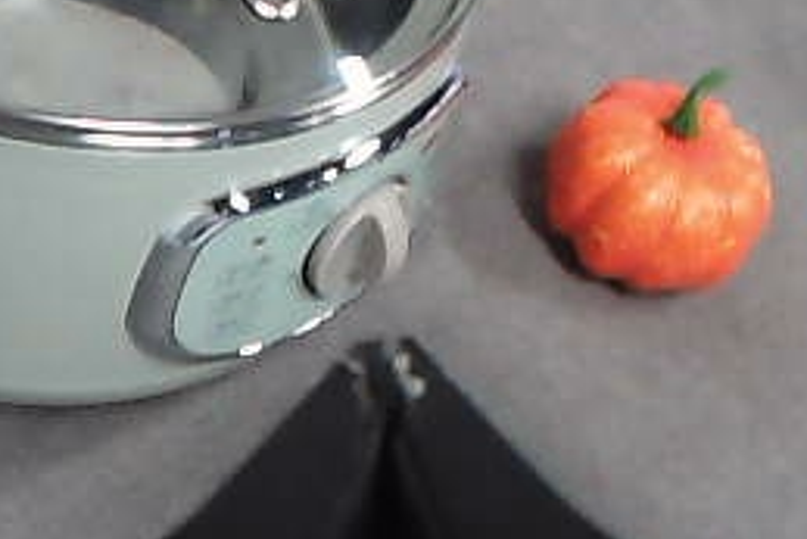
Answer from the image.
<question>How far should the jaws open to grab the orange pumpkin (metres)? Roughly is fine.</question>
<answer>0.08 metres</answer>
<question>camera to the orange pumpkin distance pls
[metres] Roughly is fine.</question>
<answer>0.50 metres</answer>
